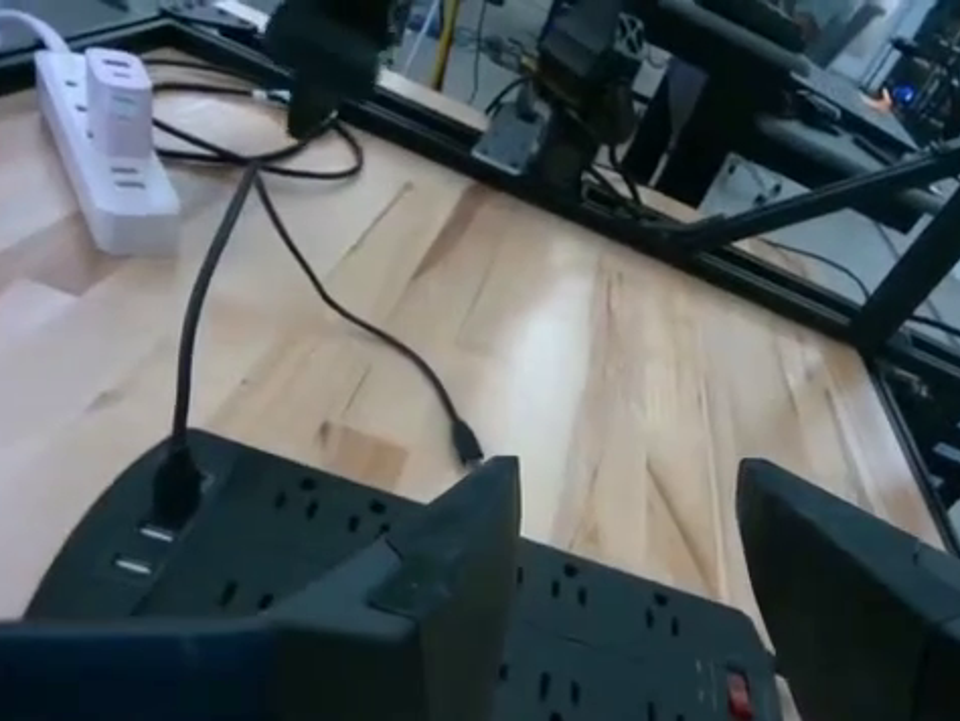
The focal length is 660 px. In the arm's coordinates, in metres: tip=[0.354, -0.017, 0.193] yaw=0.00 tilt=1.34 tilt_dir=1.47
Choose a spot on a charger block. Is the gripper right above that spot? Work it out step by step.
Charger block: at (94, 84)
Going straight down, the gripper lands: below the image
Gap right in the image: about -0.254 m
Gap up in the image: about 0.301 m
Image right, in the arm's axes = (cos(yaw), sin(yaw)) = (cos(0.00), sin(0.00)) = (1.000, 0.000)
Image up, in the arm's axes = (-sin(yaw), cos(yaw)) = (0.000, 1.000)
Move = gap right * image right + gap up * image up = -0.254 * (1.000, 0.000) + 0.301 * (0.000, 1.000) = (-0.254, 0.301) m
New position = tip + move = (0.354, -0.017) + (-0.254, 0.301) = (0.100, 0.284) m
Length of the move = sqrt((-0.254)^2 + 0.301^2) = 0.394 m
Lined up (within 0.02 m)? 0.394 >= 0.02, so no
